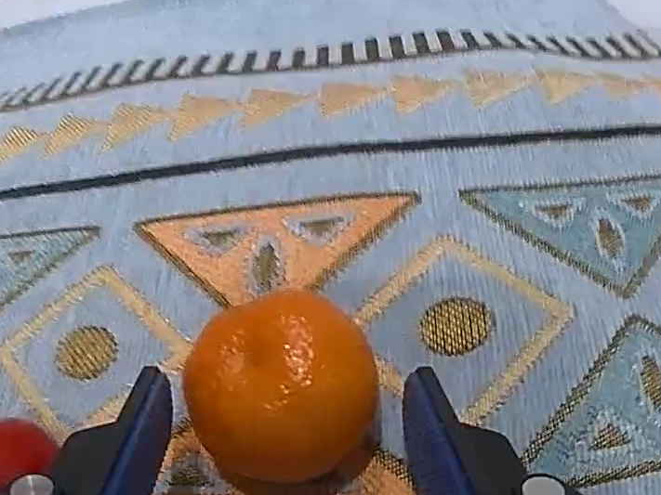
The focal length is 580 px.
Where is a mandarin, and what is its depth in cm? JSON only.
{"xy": [281, 385], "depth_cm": 11.0}
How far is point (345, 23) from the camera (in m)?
0.262
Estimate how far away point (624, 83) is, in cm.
19.2
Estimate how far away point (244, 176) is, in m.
0.185
